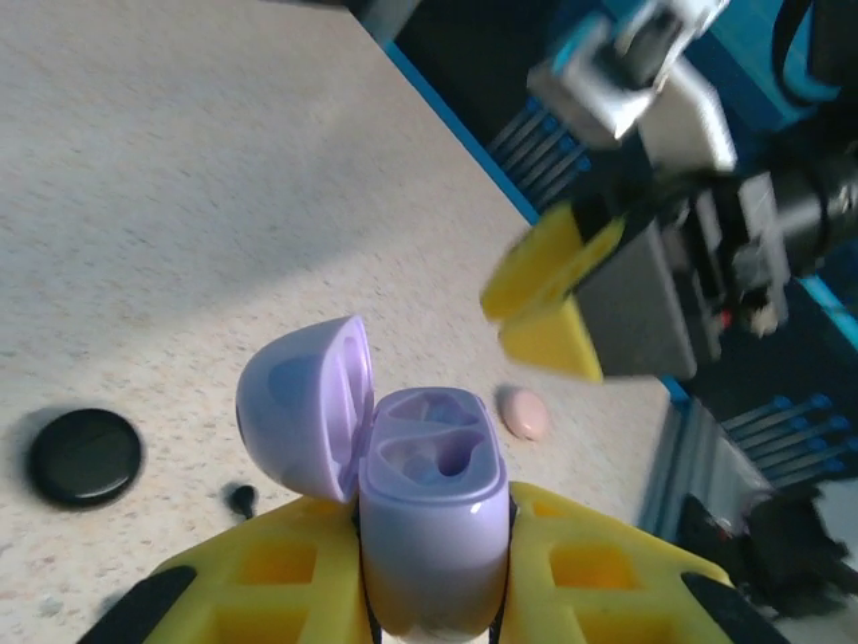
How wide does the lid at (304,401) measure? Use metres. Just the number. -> 0.022
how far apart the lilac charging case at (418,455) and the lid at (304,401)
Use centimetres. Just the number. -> 1.9
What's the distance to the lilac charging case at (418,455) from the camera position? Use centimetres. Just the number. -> 7.9
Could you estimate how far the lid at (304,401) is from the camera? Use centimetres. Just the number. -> 7.4
